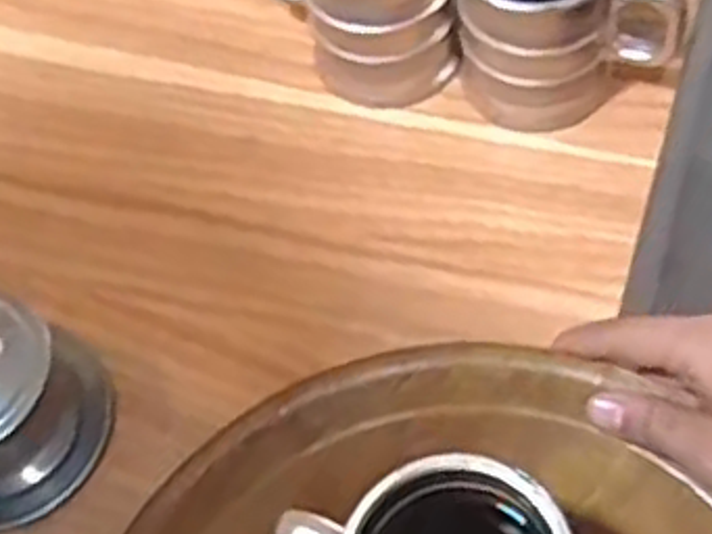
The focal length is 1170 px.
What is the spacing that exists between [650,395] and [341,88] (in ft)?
0.737

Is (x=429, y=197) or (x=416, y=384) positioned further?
(x=429, y=197)

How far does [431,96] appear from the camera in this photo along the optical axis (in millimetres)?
581

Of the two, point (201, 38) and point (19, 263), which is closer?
point (19, 263)

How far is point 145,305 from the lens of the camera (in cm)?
53.8

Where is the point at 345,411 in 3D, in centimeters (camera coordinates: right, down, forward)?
(-0.4, 6.0, 48.3)

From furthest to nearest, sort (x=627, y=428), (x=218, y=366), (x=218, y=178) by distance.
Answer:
(x=218, y=178), (x=218, y=366), (x=627, y=428)

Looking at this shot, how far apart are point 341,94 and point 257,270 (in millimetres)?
106

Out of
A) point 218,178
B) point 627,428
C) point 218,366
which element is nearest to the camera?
point 627,428

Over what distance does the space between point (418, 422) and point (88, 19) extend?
0.304 metres

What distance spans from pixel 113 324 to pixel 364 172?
0.452 feet

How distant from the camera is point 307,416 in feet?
1.577

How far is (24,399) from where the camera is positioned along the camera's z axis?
0.475m

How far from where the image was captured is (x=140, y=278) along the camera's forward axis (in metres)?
0.545

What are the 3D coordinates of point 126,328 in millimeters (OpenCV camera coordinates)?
(-103, 28, 532)

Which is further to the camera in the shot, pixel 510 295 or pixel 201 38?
pixel 201 38

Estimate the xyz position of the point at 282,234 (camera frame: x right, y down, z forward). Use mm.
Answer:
(-34, -15, 550)

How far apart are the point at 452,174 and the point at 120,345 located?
0.569 feet

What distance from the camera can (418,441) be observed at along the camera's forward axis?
48.0 cm

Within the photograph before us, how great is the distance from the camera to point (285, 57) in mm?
604

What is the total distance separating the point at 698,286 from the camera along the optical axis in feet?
5.333

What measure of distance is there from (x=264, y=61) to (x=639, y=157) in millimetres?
198

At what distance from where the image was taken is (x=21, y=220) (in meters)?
0.569
